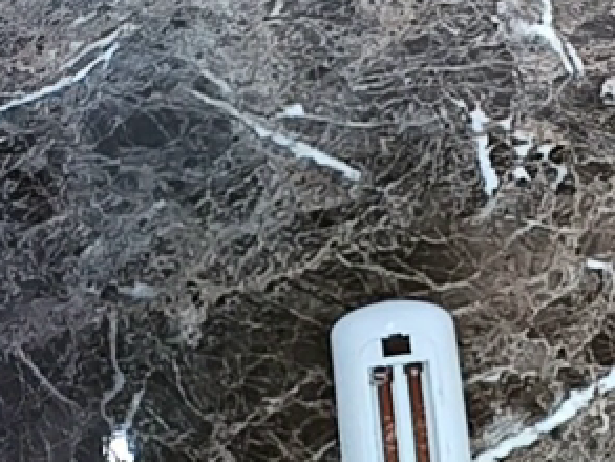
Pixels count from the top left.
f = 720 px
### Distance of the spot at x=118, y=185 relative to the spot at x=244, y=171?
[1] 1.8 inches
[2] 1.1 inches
[1]

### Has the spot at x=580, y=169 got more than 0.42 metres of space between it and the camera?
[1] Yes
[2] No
[2]

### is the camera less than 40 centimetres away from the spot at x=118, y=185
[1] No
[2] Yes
[2]

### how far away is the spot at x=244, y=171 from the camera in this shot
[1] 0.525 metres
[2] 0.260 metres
[2]

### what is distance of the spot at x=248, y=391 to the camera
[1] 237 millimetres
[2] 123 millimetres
[1]

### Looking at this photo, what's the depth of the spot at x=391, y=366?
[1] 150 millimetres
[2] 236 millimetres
[2]

